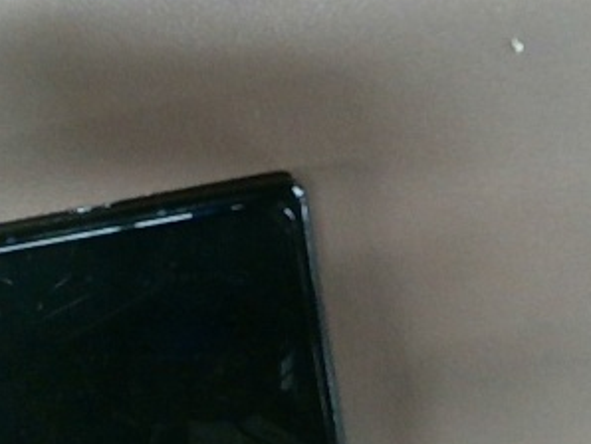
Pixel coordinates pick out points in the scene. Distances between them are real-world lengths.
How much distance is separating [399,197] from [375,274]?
0.015 meters

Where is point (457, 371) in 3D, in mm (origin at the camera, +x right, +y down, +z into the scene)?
(31, 29, 147)

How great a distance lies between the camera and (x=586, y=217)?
0.464ft

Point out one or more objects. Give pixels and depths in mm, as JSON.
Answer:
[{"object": "slim black glossy phone", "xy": [139, 433], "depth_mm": 132}]

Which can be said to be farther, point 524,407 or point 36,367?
point 524,407

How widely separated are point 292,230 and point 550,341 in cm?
5.8

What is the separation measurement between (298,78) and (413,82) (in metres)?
0.019

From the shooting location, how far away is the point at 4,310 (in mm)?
124

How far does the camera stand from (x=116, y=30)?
4.84 inches

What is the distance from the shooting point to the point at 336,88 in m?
0.130

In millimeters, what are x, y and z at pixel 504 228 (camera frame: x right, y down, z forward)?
(37, 1, 140)

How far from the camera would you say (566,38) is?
132mm

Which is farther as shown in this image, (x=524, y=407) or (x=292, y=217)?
(x=524, y=407)

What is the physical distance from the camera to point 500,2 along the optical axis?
0.129 metres

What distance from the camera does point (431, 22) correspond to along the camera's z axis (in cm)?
12.9

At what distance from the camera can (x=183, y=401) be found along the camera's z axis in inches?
5.18

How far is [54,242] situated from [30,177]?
0.013 m
